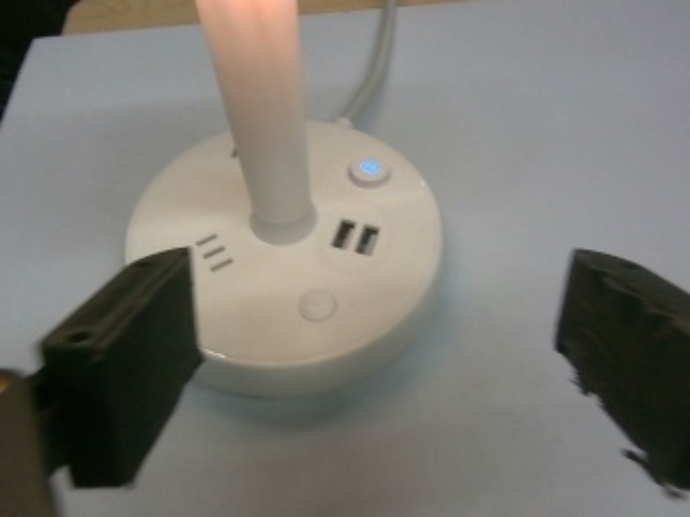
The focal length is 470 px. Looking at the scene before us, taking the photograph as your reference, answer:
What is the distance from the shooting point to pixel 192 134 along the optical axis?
0.800 feet

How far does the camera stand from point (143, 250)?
0.165 m

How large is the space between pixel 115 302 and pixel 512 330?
0.479 ft

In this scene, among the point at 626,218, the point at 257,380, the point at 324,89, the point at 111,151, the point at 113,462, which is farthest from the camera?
the point at 324,89

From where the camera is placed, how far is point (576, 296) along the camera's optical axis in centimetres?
9.0

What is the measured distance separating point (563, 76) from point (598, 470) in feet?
0.710

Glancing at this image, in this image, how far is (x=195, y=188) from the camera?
182mm

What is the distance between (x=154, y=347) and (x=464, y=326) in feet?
0.422

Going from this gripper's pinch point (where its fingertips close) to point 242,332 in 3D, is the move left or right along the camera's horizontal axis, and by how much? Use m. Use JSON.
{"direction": "left", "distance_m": 0.039}

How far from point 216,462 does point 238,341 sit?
42 millimetres

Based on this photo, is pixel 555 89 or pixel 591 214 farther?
pixel 555 89

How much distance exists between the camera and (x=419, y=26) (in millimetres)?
303

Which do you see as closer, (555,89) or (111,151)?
(111,151)

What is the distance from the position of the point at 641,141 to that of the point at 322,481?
0.739 feet

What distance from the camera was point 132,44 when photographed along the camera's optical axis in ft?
0.960

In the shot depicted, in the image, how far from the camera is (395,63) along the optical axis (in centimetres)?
27.9

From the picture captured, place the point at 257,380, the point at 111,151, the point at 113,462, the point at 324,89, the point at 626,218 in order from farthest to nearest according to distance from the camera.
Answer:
the point at 324,89 > the point at 111,151 > the point at 626,218 > the point at 257,380 > the point at 113,462

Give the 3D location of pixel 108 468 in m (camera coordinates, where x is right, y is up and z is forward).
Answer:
(-0.035, -0.031, 0.068)

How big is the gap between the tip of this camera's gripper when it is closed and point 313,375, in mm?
47

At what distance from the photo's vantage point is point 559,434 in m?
0.158

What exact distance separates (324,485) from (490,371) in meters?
0.070

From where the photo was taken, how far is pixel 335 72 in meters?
0.274

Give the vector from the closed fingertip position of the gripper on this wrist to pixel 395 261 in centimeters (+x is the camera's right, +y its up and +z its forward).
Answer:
(1.0, 0.6, 4.9)

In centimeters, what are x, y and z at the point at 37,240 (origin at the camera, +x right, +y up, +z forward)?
(-13.7, 0.8, 20.5)

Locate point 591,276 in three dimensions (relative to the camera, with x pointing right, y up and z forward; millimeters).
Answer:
(45, -3, 86)

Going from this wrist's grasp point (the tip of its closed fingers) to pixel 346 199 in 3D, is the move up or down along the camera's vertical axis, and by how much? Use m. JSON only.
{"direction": "up", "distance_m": 0.030}
